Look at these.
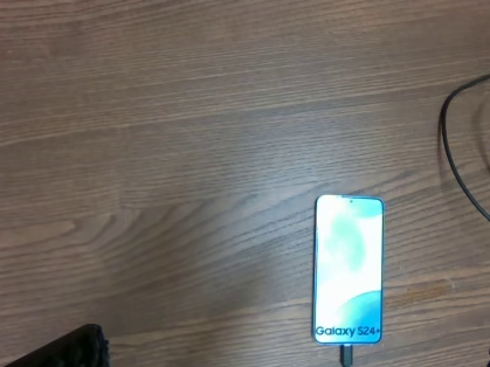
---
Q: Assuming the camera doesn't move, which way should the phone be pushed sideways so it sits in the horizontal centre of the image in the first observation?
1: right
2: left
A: 2: left
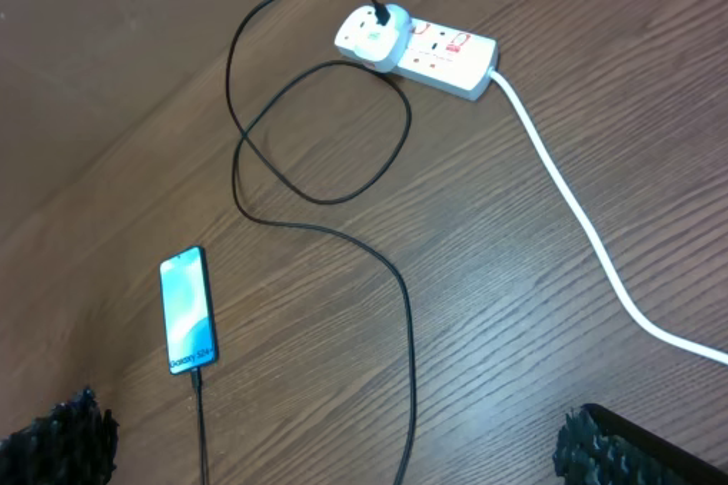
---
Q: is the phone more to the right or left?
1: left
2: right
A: 1: left
